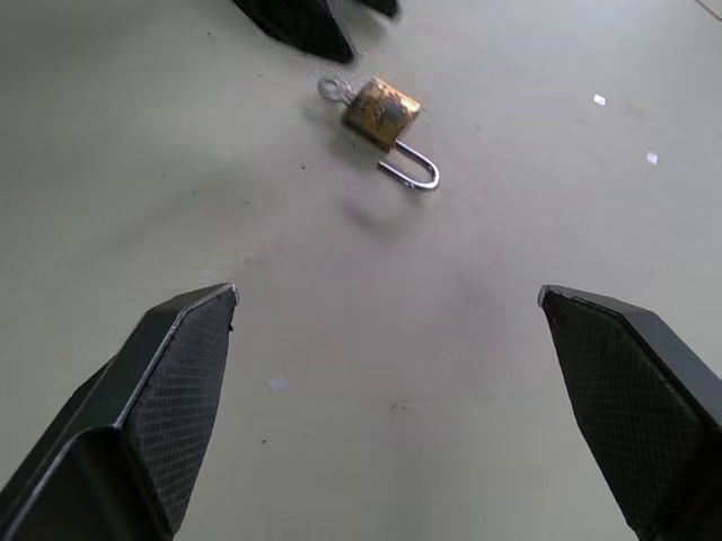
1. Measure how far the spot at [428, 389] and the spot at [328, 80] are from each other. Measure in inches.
roughly 5.0 in
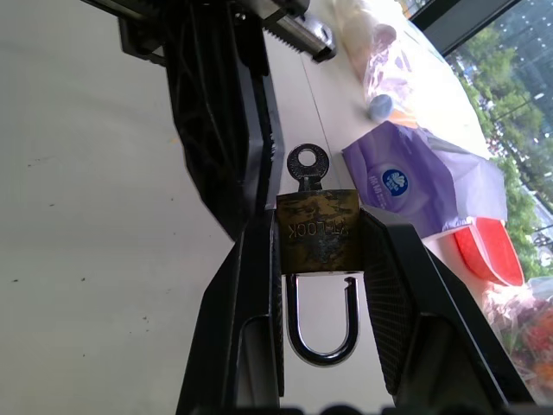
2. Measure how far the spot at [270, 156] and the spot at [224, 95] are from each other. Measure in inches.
roughly 0.9 in
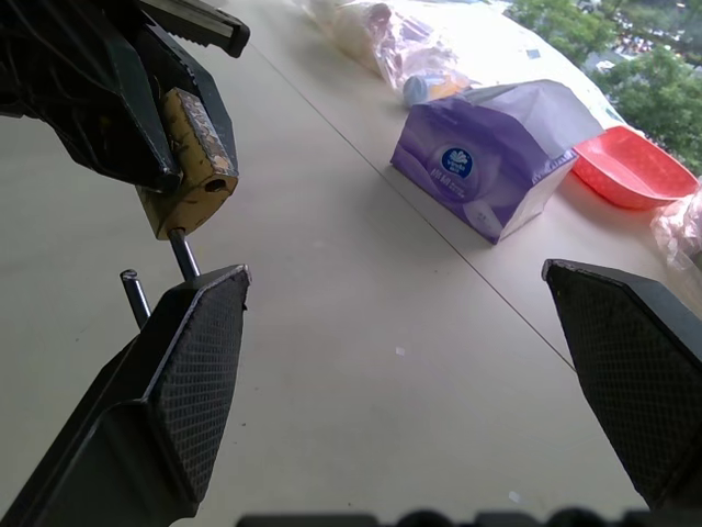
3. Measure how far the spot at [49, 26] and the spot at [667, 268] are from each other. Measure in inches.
roughly 17.8 in
